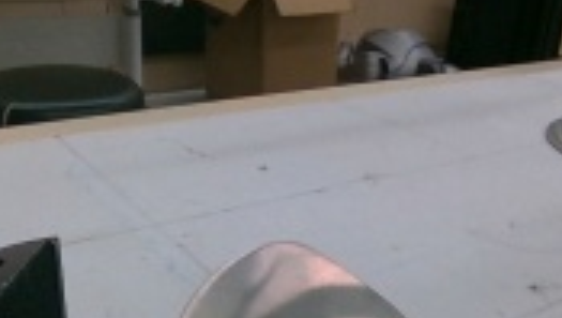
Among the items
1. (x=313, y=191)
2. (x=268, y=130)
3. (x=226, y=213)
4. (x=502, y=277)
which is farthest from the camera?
(x=268, y=130)

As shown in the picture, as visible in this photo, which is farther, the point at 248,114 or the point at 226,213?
the point at 248,114

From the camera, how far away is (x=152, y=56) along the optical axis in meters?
2.68

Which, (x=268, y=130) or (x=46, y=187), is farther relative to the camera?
(x=268, y=130)

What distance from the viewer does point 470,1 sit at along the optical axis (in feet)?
10.43

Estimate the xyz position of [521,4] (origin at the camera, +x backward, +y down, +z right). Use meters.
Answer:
(-1.561, -0.325, 0.515)

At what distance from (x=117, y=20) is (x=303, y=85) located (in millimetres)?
676

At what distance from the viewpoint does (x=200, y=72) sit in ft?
9.19

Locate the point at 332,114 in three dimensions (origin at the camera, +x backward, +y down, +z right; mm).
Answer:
(-471, -29, 34)

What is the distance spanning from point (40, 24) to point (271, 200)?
172.2 cm

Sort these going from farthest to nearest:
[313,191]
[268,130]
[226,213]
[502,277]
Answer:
[268,130], [313,191], [226,213], [502,277]

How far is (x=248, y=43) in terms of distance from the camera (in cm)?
235.6

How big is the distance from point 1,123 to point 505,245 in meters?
1.01

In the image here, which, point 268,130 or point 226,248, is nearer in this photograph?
point 226,248

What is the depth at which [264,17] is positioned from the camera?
2.24 meters

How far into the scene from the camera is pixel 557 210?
344 millimetres

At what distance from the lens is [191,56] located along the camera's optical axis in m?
2.76

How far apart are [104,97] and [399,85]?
67.4 centimetres

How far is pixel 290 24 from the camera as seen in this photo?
2.29 metres

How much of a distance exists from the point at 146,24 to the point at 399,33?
941 mm

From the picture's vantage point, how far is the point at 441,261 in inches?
11.23

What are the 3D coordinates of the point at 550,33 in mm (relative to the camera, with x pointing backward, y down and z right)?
(-1533, -259, 568)

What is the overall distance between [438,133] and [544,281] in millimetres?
181
